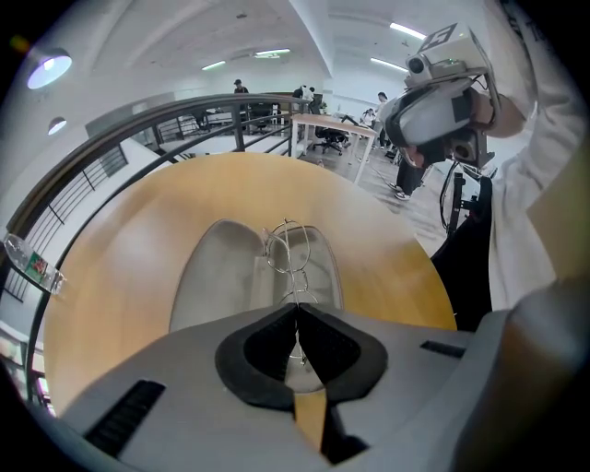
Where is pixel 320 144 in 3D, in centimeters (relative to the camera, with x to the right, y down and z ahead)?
(50.9, -182.2, 245.0)

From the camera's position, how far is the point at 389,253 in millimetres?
203

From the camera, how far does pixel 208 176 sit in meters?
0.315

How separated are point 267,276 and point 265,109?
421.2cm

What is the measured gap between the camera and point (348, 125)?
114.3cm

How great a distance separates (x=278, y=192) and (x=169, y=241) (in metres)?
0.222

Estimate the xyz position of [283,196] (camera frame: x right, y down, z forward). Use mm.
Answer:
(-23, -78, 271)

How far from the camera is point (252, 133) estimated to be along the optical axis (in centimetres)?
313.1

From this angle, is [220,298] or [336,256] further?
[336,256]

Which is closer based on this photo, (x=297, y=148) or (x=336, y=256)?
(x=336, y=256)

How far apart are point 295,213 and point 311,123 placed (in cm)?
155.5

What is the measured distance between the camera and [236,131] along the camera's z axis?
0.846 metres

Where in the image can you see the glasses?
(294, 251)

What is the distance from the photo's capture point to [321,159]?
7.222ft

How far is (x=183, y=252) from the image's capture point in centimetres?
17.3

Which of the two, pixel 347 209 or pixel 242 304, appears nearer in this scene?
pixel 242 304

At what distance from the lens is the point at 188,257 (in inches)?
6.64

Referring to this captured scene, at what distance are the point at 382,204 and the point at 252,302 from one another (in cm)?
32.7
